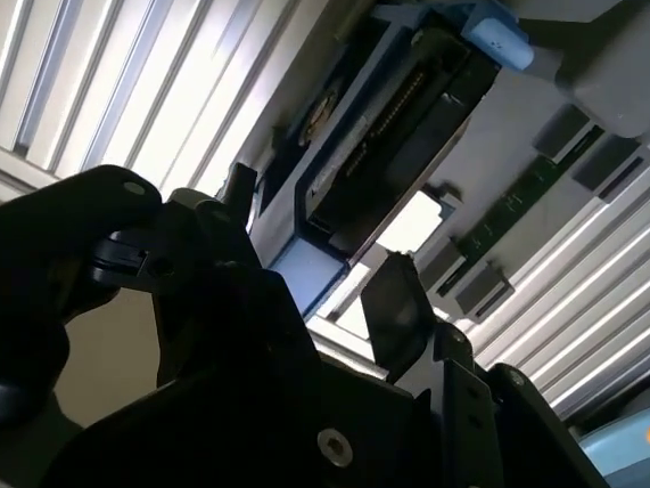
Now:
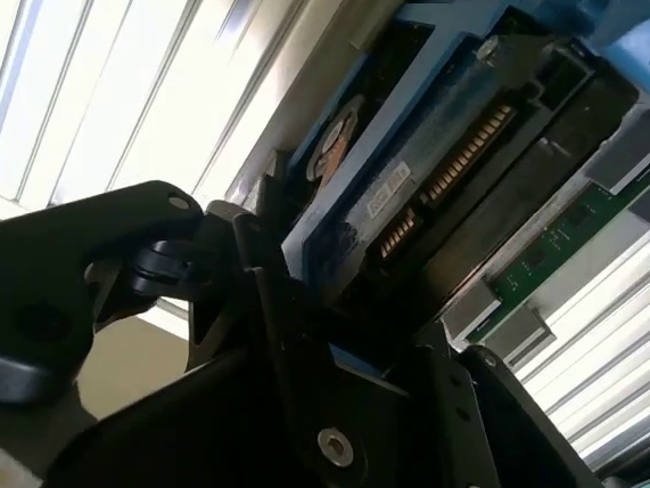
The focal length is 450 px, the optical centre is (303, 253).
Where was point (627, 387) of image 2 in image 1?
[588, 340]
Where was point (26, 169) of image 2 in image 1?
[63, 151]
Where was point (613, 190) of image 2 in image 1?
[555, 160]
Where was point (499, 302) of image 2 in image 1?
[464, 259]
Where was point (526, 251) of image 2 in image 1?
[488, 215]
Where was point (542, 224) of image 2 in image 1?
[501, 191]
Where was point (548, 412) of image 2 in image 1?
[519, 364]
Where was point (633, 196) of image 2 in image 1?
[570, 163]
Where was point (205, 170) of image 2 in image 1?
[213, 149]
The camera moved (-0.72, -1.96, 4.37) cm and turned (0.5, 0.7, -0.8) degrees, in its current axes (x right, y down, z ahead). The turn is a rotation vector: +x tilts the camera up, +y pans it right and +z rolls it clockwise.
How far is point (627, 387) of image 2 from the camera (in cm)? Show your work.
Same point in image 1: (588, 340)
Lens distortion: small
Without the rotation = (588, 340) rotated by (-0.5, -0.7, 0.8) degrees = (580, 347)
Disparity in x = 580 - 627 = -47 px
Pixels from centre = 580 - 303 = 277 px
Depth = (focal length * move right - pixels from centre * move ahead) / disparity = (450 * (-0.72) - 277 * 4.37) / (-47) = (-324 - 1210.49) / (-47) = -1534.49 / (-47) = 32.6 cm
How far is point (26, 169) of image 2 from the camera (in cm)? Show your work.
Same point in image 1: (63, 151)
Lens distortion: small
Without the rotation = (63, 151) rotated by (-0.5, -0.7, 0.8) degrees = (58, 151)
Disparity in x = 58 - 26 = 32 px
Pixels from centre = 58 - 303 = -245 px
Depth = (focal length * move right - pixels from centre * move ahead) / disparity = (450 * (-0.72) - (-245) * 4.37) / 32 = (-324 - (-1070.65)) / 32 = 746.65 / 32 = 23.3 cm
